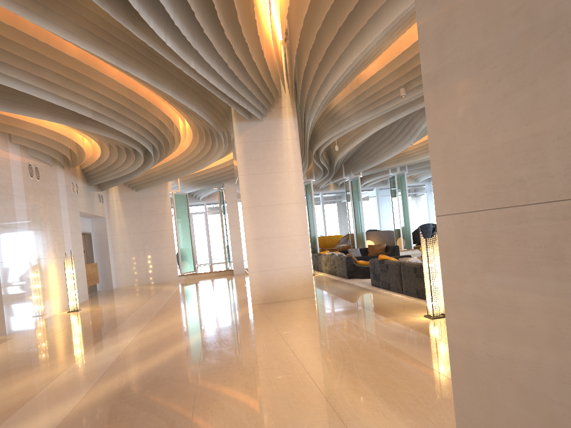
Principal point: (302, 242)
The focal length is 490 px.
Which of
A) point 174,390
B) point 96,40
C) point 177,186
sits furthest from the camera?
point 177,186

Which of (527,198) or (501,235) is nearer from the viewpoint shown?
(527,198)

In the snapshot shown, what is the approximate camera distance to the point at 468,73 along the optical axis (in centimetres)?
104

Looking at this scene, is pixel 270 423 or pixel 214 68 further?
pixel 214 68

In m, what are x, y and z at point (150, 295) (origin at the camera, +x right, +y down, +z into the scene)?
(-4.28, 1.48, 13.91)

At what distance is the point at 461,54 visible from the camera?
106 centimetres

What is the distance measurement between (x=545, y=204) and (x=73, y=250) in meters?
14.3

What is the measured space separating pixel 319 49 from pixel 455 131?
6356 mm

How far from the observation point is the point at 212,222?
26375 mm

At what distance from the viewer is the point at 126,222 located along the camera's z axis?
60.8 ft

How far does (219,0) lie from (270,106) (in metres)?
3.85

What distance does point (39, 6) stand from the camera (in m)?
4.71

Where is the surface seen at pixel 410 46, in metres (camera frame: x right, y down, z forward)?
(1.69, -3.08, 7.76)

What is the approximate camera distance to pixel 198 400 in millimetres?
3977

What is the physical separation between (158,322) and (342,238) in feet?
52.5

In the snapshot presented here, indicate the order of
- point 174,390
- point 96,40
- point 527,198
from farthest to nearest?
point 96,40 > point 174,390 > point 527,198

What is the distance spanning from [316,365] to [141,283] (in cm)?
1527

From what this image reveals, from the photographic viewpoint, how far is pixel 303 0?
5.86 metres

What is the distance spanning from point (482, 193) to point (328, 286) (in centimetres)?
1042

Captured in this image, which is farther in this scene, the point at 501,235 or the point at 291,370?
the point at 291,370

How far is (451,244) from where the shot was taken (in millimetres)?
1195

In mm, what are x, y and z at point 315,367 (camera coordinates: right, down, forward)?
(123, 1164, 4603)

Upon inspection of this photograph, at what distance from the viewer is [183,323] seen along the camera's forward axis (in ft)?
26.5
